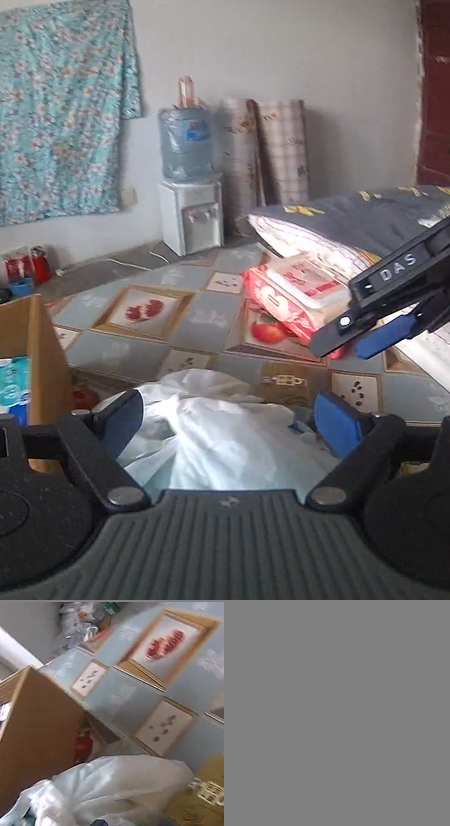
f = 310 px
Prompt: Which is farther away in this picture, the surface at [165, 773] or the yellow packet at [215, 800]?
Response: the surface at [165, 773]

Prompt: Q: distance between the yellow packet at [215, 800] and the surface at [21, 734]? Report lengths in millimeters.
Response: 255 mm

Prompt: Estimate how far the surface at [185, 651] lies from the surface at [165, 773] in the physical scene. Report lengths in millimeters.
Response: 205 mm

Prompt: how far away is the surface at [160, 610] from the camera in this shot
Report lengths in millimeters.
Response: 527 mm

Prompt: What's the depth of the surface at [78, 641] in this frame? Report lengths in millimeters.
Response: 1770 mm

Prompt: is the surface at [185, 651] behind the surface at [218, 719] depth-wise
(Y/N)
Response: Y

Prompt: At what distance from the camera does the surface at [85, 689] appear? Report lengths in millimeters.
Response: 536 mm

